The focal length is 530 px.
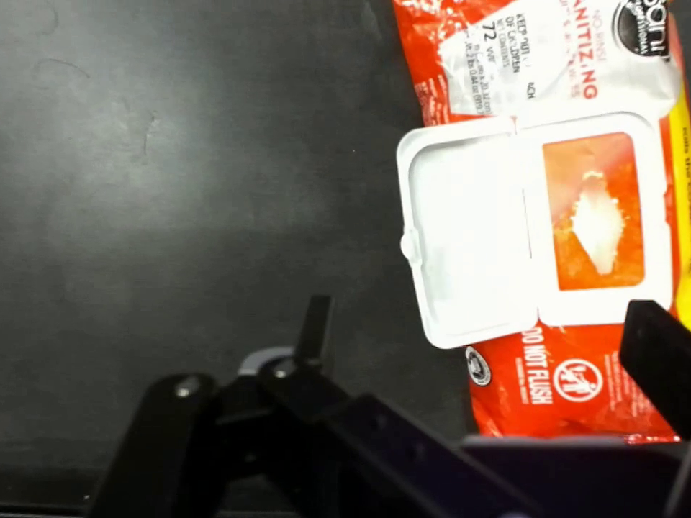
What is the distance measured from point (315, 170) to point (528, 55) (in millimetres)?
131

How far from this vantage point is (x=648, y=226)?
249 mm

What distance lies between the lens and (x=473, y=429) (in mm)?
341

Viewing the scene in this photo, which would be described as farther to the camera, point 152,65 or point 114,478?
point 152,65

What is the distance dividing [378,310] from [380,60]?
147 millimetres

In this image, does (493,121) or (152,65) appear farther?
(152,65)

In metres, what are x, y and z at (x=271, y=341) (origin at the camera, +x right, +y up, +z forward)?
(-0.046, -0.052, 0.335)

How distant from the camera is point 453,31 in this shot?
0.844 feet

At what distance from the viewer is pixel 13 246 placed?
33.2cm

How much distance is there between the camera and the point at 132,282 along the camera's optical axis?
333 mm

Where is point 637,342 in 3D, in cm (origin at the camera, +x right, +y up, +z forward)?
(8.4, -2.4, 14.6)

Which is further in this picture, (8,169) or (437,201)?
(8,169)

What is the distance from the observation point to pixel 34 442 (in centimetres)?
36.0

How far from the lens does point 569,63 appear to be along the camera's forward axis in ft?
0.806

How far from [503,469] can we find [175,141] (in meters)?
0.279

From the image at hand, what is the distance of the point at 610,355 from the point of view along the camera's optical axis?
27.3 centimetres

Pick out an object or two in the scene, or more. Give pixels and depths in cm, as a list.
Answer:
- orange panel (610, 160): 24.8 cm

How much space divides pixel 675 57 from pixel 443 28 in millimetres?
112
